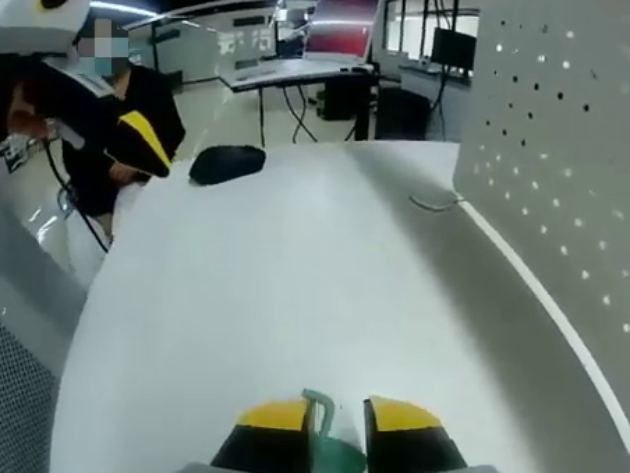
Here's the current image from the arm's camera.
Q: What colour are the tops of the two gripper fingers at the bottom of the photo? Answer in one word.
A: Yellow
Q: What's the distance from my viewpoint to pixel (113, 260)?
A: 23.9 cm
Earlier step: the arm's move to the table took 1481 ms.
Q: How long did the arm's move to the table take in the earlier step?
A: 1481 ms
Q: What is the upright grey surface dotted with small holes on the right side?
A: It is a perforated panel, like a pegboard.
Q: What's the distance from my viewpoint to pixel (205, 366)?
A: 15.8 cm
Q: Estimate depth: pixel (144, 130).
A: 14.9 cm
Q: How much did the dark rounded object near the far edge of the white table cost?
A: Can't tell from the photo.
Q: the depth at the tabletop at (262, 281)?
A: 21.5 cm
